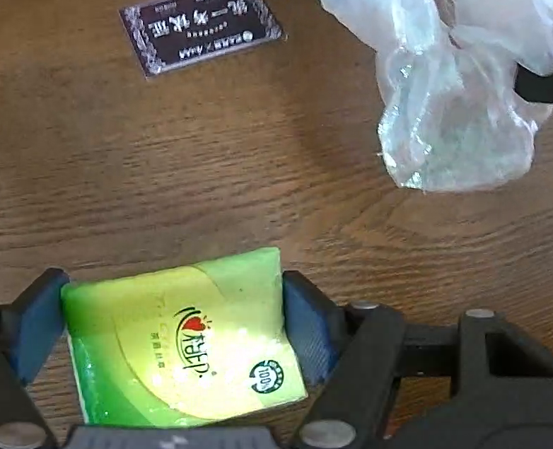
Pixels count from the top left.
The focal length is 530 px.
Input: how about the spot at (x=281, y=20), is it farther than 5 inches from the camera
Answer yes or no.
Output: Yes.
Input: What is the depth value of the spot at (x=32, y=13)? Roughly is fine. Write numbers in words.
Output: Eleven inches.
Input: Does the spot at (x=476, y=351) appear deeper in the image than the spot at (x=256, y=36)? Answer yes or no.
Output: No.
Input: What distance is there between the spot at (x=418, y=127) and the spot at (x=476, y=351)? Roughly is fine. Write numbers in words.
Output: Five inches.
